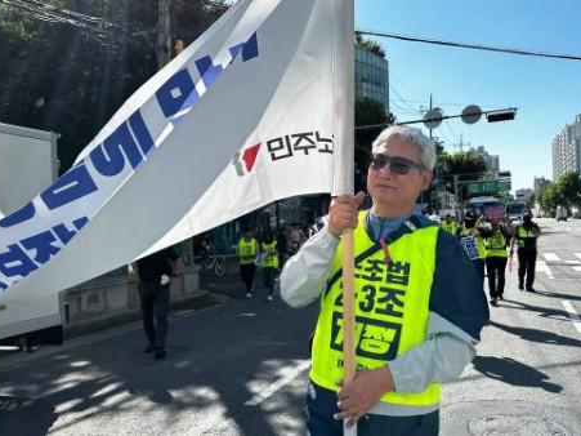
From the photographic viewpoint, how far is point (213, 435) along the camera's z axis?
4619 mm

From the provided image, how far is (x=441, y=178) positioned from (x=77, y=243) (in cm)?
7741

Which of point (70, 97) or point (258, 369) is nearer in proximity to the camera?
point (258, 369)

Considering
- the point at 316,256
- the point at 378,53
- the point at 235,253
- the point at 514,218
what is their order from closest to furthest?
the point at 316,256
the point at 235,253
the point at 514,218
the point at 378,53

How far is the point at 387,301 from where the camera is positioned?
6.97ft

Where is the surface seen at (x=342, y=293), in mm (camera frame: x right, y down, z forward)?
(204, 297, 2224)

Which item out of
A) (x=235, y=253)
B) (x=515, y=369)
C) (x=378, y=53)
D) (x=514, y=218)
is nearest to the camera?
(x=515, y=369)

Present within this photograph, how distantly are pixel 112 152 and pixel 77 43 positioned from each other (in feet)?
61.5

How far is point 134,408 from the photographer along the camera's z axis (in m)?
5.49

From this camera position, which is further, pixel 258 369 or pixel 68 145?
pixel 68 145

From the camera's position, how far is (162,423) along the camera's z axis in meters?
4.99

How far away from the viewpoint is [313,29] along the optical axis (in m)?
2.37

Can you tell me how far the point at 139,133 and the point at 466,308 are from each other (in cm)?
146

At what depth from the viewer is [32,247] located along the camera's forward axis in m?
2.29

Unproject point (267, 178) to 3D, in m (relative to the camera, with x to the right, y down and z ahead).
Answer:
(-0.10, -0.17, 2.46)

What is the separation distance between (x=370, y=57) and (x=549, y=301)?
5856 cm

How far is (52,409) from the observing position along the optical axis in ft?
18.4

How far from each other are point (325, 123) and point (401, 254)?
66 centimetres

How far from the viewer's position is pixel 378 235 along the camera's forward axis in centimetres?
225

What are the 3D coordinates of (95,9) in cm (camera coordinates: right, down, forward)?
(-655, -702, 1936)

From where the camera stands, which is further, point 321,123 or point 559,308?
point 559,308

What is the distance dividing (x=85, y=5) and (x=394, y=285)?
66.0 ft

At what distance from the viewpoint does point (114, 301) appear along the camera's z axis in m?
11.2
